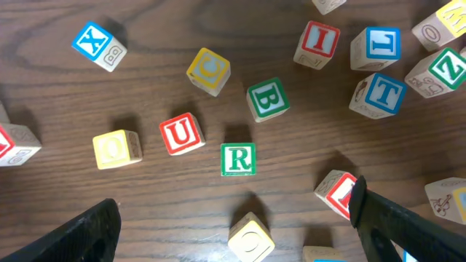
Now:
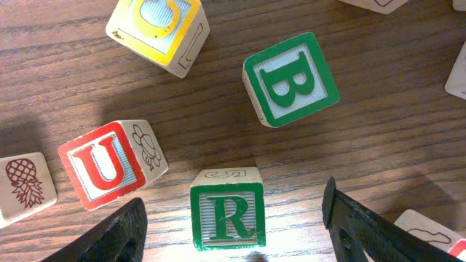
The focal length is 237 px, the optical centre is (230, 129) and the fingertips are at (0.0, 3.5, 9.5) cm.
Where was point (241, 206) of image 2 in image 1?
[244, 153]
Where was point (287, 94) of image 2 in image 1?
[267, 103]
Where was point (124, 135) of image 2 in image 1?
[191, 119]
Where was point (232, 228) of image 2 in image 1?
[240, 164]
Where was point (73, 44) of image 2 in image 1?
[159, 77]
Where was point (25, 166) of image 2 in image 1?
[133, 136]
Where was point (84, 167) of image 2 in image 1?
[171, 133]
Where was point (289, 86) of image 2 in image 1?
[267, 99]
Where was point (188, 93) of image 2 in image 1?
[218, 105]
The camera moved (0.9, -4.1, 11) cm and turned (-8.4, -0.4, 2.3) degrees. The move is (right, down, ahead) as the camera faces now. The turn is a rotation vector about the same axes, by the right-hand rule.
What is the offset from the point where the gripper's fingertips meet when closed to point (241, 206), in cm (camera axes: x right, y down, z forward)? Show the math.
Match in image 1: (244, 153)
Lens distortion: small
Without the rotation = (244, 153) rotated by (8.4, 0.4, -2.3) degrees = (246, 118)
Shift in y = 118 - 206 = -88 px
Pixels from centre = 118 - 129 = -11 px
Depth = (focal length · move down - pixels from centre · move ahead) / shift = (237 · (-4.1) - (-11) · 11) / (-88) = (-971.7 - (-121)) / (-88) = -850.7 / (-88) = 9.7 cm
Right of the camera = (x - centre x) · depth / focal length = (241 - 230) · 9.7 / 237 = 0.5 cm
Down from the camera = (y - centre y) · depth / focal length = (206 - 129) · 9.7 / 237 = 3.2 cm
Offset = (right, down, depth) - fingertips = (0.5, 3.2, 9.7) - (0.0, 3.5, 9.5) = (0.5, -0.3, 0.2) cm
Between the fingers? yes
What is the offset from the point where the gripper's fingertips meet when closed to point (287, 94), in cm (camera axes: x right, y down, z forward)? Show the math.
Match in image 1: (267, 103)
Lens distortion: small
Without the rotation = (267, 103) rotated by (8.4, 0.4, -2.3) degrees = (268, 65)
Shift in y = 65 - 94 = -29 px
Pixels from centre = 65 - 129 = -64 px
Depth = (focal length · move down - pixels from centre · move ahead) / shift = (237 · (-4.1) - (-64) · 11) / (-29) = (-971.7 - (-704)) / (-29) = -267.7 / (-29) = 9.2 cm
Right of the camera = (x - centre x) · depth / focal length = (287 - 230) · 9.2 / 237 = 2.2 cm
Down from the camera = (y - centre y) · depth / focal length = (94 - 129) · 9.2 / 237 = -1.4 cm
Offset = (right, down, depth) - fingertips = (2.2, -1.4, 9.2) - (0.0, 3.5, 9.5) = (2.2, -4.9, -0.3) cm
Between the fingers? no
